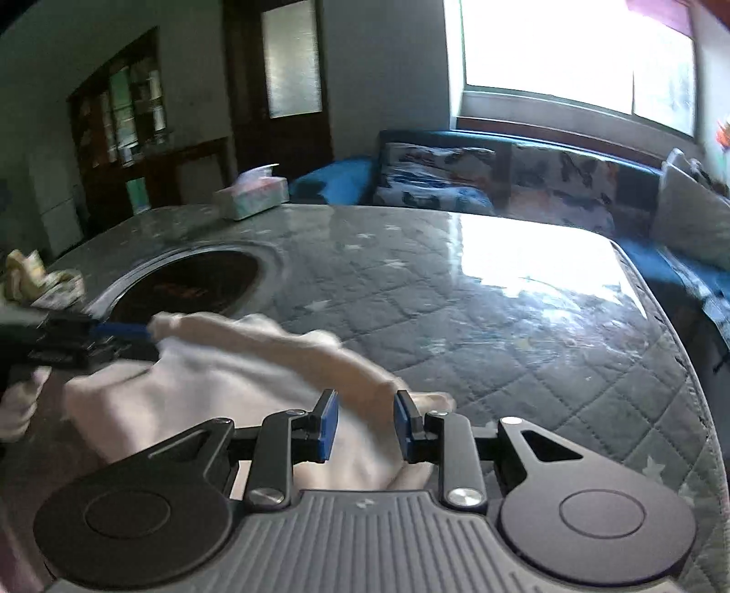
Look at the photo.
range to the surface at <392, 304> - 339 mm
deeper object, the surface at <243, 197> vs the surface at <469, 98> - the surface at <469, 98>
estimated depth of the surface at <88, 188> - 2900 mm
the surface at <434, 297> behind the surface at <327, 348> (depth) - 104 mm
depth to the surface at <294, 143> - 2191 mm
straight-line distance the surface at <294, 143> to the surface at <392, 304> - 2292 mm
the surface at <88, 188> distance from the surface at <327, 348> - 4583 mm
